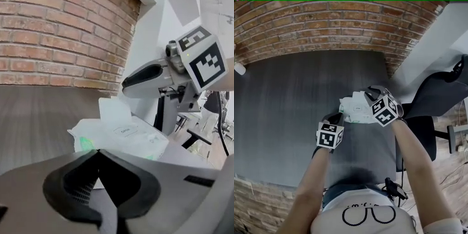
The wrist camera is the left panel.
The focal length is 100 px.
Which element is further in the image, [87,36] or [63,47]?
[87,36]

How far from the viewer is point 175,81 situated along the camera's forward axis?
14.9cm

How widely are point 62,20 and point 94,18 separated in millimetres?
171

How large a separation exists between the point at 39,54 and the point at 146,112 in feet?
2.344

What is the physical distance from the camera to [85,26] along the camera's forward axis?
31.7 cm

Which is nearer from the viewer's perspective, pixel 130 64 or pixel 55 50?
pixel 55 50

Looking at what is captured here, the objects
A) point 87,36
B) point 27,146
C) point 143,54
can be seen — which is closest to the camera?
point 27,146

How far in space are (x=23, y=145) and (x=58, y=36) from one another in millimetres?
444

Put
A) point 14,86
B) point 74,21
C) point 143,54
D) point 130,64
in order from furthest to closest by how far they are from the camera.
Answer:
point 130,64 > point 143,54 > point 74,21 > point 14,86

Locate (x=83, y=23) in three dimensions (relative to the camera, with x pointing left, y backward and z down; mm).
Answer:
(140, -302, -447)

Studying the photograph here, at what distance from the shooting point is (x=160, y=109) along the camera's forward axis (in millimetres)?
463

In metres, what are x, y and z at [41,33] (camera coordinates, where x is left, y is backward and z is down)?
(0.297, -0.216, -0.338)

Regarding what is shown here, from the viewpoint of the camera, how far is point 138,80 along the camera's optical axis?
218 mm

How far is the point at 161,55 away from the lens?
0.533 metres

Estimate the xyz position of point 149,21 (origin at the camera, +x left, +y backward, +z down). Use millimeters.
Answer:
(-245, -429, -587)

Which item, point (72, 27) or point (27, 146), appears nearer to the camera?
point (27, 146)

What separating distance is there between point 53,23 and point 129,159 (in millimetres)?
519

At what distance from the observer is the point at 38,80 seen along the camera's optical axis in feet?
1.042

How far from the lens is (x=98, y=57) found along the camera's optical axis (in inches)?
18.16

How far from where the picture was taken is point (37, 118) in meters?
0.178

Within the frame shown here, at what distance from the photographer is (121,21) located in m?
0.416

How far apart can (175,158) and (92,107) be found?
29.3 centimetres

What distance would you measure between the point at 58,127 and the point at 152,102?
616 mm
